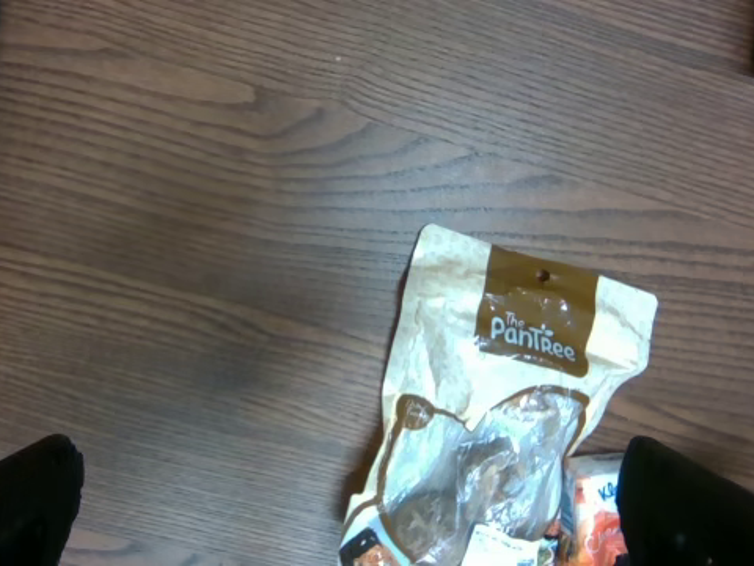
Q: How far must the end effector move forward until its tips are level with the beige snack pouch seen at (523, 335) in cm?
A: 18 cm
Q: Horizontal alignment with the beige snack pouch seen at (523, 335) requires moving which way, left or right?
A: right
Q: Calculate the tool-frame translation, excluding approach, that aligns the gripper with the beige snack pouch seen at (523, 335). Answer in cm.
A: right by 10 cm, then down by 8 cm
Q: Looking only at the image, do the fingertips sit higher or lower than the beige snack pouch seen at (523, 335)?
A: lower
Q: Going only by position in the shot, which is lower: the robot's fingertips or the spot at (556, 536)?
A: the spot at (556, 536)
